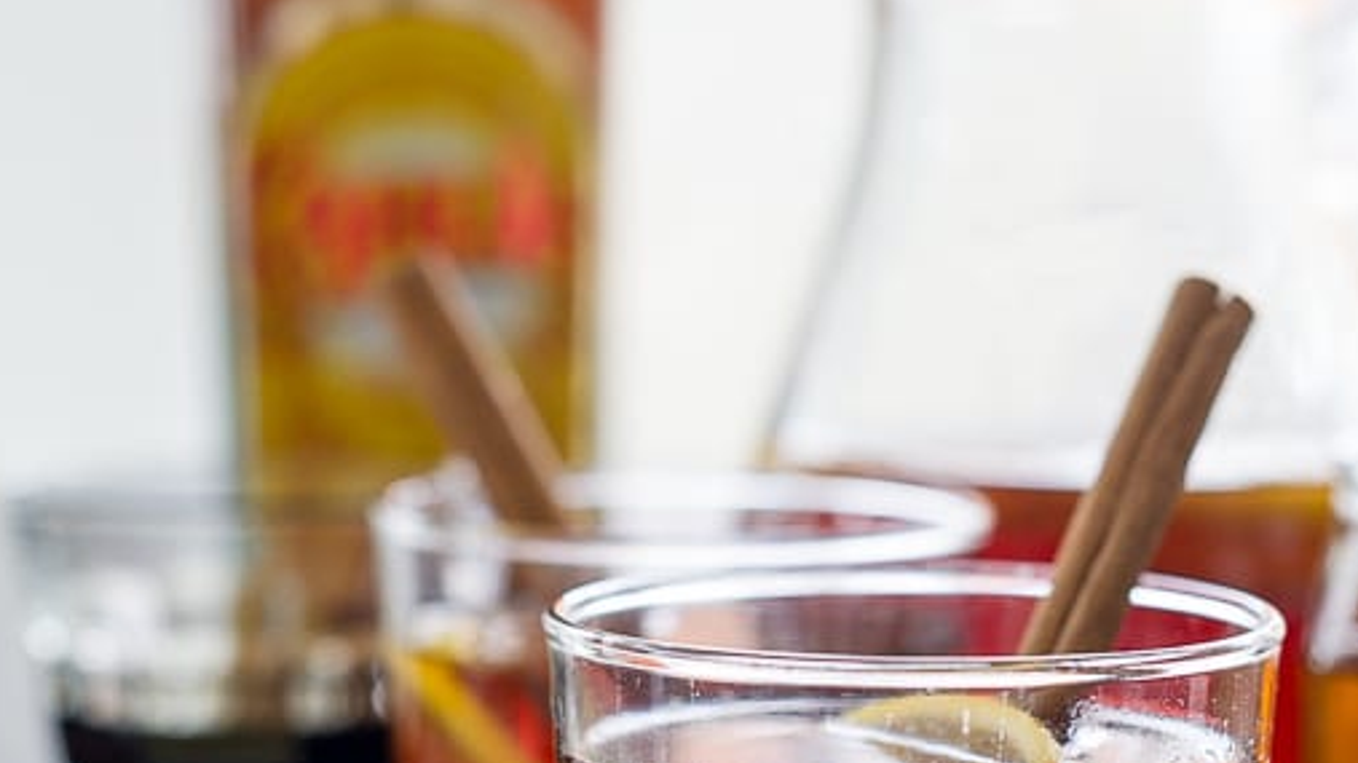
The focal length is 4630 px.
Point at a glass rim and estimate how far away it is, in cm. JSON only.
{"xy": [879, 673], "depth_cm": 50.4}
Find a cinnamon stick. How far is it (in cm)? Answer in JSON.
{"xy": [1062, 622], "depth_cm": 54.6}
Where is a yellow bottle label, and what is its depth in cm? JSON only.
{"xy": [400, 183], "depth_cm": 78.7}
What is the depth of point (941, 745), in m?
0.510
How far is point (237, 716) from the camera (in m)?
0.721
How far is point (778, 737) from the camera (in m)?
0.518
